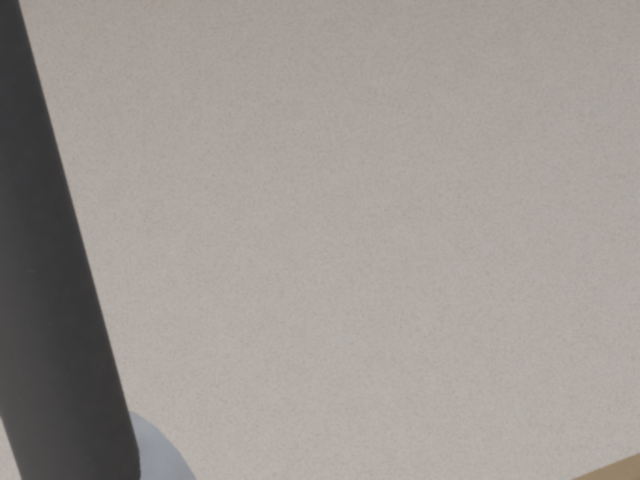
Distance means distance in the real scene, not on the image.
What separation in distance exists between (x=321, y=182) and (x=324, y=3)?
510 millimetres

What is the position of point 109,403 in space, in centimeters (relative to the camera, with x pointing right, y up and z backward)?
(-7.9, -6.1, -63.7)

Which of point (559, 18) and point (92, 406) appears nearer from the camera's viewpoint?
point (92, 406)

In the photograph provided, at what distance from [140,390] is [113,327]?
0.450ft

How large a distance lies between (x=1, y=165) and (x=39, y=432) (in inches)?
4.71

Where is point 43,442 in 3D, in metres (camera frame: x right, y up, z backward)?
(-0.103, -0.076, -0.632)

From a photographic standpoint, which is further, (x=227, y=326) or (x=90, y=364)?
(x=227, y=326)

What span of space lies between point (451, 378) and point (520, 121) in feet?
1.894

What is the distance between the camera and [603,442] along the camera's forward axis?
2118 millimetres

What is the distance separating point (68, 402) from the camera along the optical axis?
62.1 centimetres

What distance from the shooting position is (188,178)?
2610mm

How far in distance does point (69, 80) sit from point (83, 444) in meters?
2.264

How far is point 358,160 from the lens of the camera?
2.608 m

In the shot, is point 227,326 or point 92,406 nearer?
point 92,406

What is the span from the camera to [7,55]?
0.541m

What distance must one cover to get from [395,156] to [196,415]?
600 millimetres

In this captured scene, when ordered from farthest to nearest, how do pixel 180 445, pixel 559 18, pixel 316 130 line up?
1. pixel 559 18
2. pixel 316 130
3. pixel 180 445

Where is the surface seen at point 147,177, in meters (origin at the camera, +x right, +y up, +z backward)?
(-0.267, 0.097, -2.621)

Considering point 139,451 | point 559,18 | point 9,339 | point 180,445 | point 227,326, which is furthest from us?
point 559,18

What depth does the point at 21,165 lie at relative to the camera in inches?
22.11

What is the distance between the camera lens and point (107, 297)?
7.912ft

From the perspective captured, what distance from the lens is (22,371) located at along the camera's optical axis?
61.0 centimetres

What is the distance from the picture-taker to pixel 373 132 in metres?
2.661
